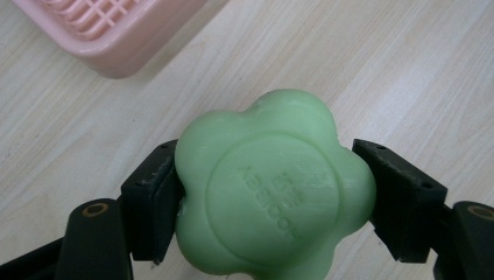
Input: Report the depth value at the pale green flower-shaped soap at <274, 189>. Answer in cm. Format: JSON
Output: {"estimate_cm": 7.0}
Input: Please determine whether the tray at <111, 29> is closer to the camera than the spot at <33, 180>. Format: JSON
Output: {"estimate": true}
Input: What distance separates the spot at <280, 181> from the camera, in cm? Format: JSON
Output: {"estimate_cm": 7.0}
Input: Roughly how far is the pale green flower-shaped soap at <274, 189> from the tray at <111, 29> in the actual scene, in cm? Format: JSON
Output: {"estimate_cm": 11.7}
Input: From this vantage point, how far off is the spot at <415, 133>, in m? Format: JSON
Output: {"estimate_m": 0.161}
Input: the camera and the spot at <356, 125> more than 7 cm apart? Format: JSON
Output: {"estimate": true}
